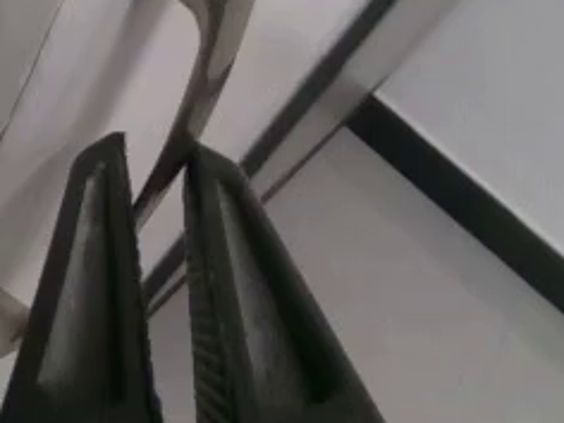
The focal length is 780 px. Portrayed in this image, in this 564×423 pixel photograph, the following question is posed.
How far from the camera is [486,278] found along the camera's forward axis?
1.067 m

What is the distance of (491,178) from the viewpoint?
105.9 centimetres

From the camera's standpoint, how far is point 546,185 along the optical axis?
1.053 meters

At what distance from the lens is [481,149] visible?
1.054 m

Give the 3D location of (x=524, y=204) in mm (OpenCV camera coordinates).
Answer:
(289, -9, 1059)

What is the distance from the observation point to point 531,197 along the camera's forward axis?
3.486ft

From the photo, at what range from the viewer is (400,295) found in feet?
3.250

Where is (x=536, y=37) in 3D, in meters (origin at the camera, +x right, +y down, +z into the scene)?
(0.279, -0.199, 0.971)

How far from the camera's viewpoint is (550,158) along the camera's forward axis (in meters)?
1.035

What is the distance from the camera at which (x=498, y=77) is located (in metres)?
1.002

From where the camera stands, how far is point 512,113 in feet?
3.347
